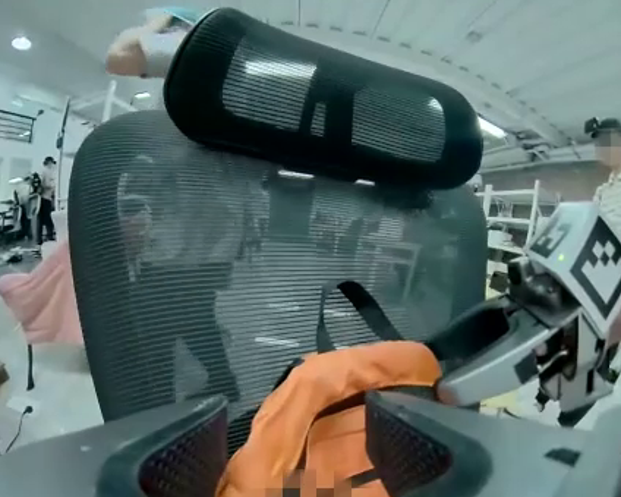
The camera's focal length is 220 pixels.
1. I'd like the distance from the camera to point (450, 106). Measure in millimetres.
239
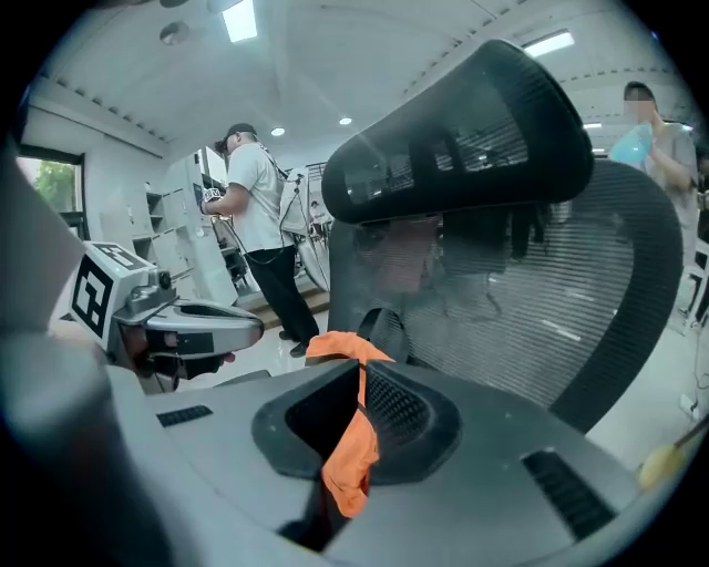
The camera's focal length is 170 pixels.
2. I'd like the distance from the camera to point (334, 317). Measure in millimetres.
405
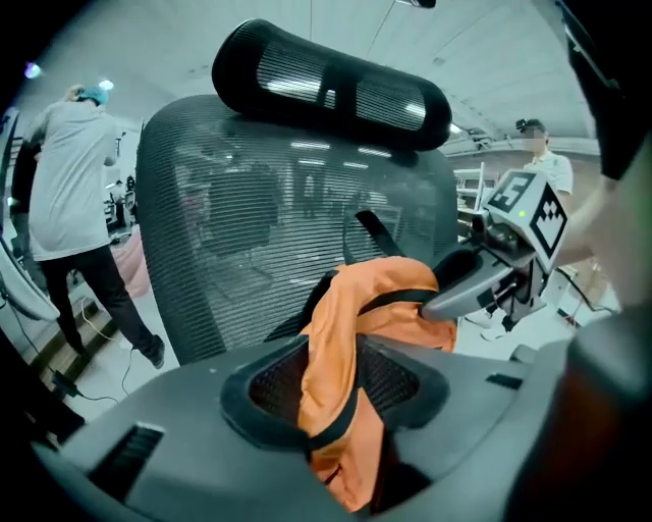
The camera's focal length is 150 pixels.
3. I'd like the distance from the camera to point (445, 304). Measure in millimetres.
125
